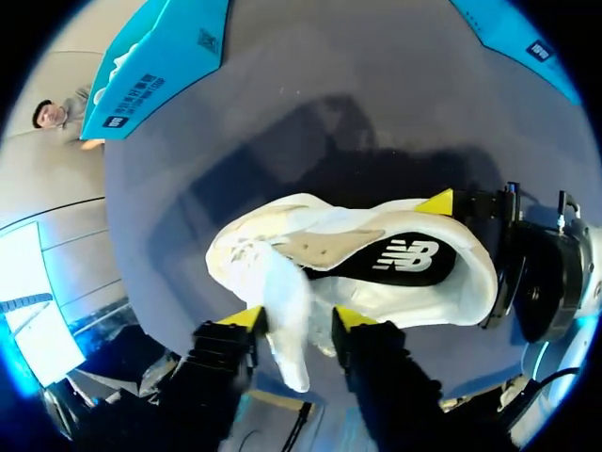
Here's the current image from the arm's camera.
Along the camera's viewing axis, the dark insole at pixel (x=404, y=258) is 15.7 cm out.
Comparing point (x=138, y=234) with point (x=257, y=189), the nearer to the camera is point (x=257, y=189).
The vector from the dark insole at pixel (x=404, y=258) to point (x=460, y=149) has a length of 14.2 cm.
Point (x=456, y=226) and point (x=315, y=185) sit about 14.9 cm from each other.
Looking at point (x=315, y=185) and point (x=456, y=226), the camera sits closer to point (x=456, y=226).
